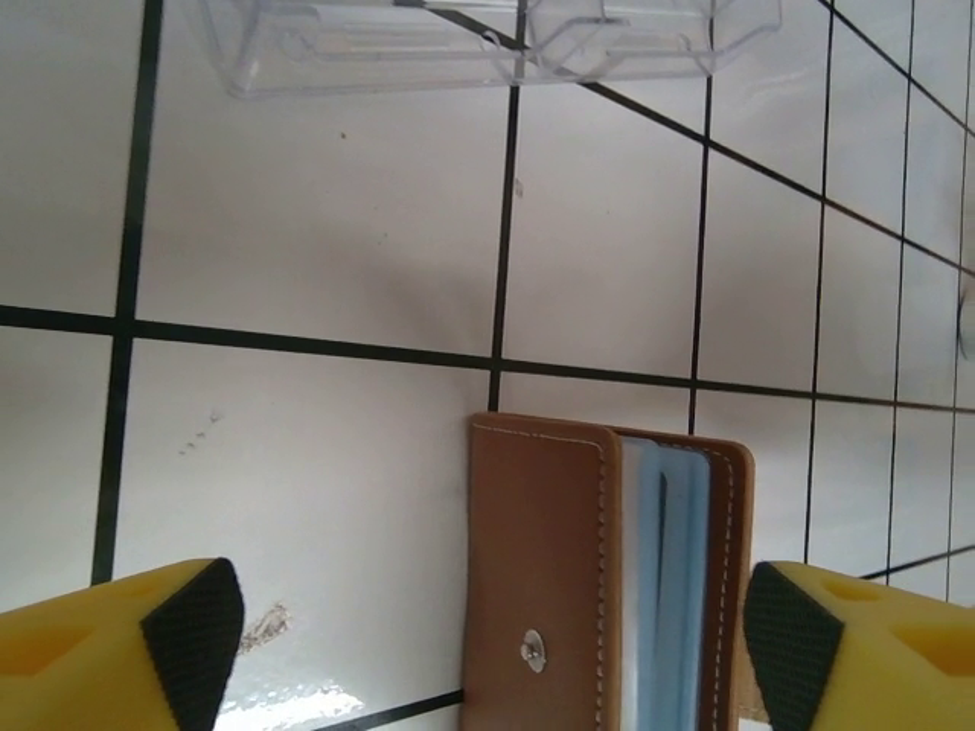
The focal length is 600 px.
To point the jaws dead-on at the tray at 488,38, how much should they move horizontally and vertically in the tool frame? -> 0.001 m to the left and 0.081 m up, then it's aligned.
At what distance from the camera does the tray at 488,38 appear? -> Depth: 0.181 m.
Check the distance from my fingertips to the card holder at 541,564. -> Roughly 0.065 m.
